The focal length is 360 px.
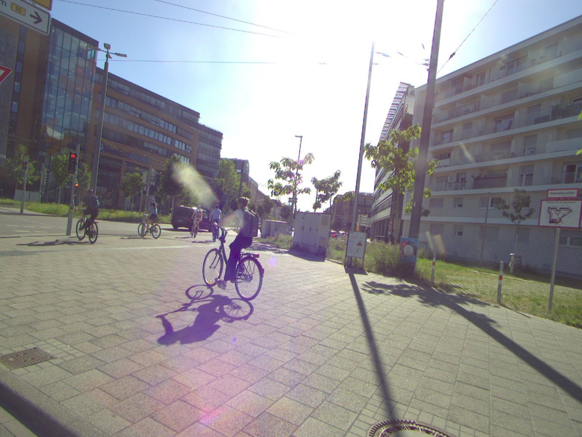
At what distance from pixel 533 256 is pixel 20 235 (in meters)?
38.9

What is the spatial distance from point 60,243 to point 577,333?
43.5 feet

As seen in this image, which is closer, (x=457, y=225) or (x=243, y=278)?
(x=243, y=278)

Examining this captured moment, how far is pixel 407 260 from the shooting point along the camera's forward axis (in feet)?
39.3

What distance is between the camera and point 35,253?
848 cm

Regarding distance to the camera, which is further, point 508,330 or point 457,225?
point 457,225

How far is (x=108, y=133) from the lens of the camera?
71613 millimetres

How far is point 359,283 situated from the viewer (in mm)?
9429

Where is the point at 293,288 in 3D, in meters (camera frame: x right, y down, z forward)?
(0.04, 1.42, 7.58)

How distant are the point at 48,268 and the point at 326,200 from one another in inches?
1011

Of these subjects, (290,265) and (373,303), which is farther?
(290,265)

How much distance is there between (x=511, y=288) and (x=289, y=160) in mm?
14529

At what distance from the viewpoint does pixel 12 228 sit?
14169 mm

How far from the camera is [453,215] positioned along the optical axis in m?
42.5

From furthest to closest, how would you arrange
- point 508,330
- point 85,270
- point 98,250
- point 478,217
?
point 478,217, point 98,250, point 85,270, point 508,330

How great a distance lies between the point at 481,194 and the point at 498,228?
388 cm

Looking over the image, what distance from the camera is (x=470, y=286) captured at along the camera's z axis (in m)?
11.6

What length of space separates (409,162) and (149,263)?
10.4 m

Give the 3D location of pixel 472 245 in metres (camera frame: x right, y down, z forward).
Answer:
(19.83, 2.91, 40.26)

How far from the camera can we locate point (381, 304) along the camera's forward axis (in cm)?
697

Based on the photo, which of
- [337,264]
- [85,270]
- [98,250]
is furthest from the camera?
[337,264]

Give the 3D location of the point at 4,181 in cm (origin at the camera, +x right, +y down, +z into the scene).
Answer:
(-4693, -584, 5677)

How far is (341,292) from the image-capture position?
7706 mm
